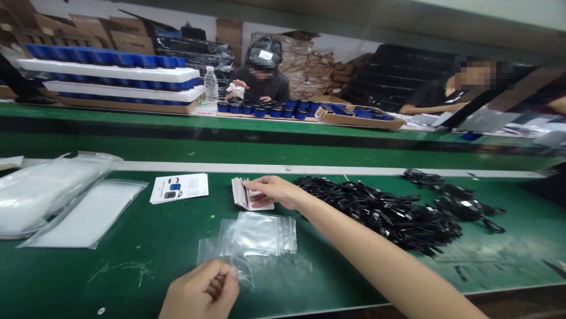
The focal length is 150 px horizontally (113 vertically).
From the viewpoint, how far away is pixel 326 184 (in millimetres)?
416

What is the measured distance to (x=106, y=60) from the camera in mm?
438

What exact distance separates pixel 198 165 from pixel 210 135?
693 mm

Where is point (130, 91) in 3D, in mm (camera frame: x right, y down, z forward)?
(-623, -369, 528)

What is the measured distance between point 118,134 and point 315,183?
0.78 meters

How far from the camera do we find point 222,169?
15.06 inches

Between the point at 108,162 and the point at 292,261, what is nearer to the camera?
the point at 292,261

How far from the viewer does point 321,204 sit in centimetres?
24.8

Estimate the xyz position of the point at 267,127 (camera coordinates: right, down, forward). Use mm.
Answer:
(-73, -195, 711)

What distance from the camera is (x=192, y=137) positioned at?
81.6 centimetres

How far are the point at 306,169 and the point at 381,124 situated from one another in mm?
649

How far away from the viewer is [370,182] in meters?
0.47

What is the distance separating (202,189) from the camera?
31.6cm

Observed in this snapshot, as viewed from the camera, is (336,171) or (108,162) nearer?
(108,162)

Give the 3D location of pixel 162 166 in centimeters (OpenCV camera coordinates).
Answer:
(-30.5, 2.5, 34.8)

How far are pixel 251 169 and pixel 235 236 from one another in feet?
0.66

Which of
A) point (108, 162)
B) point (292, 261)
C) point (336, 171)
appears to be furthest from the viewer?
point (336, 171)

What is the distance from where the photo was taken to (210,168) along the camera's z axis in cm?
37.5

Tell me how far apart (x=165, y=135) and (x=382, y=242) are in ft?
2.76

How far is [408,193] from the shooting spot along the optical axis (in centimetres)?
48.1

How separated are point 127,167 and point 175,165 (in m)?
0.11

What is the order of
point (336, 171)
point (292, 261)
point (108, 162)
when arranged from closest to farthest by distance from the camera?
point (292, 261)
point (108, 162)
point (336, 171)
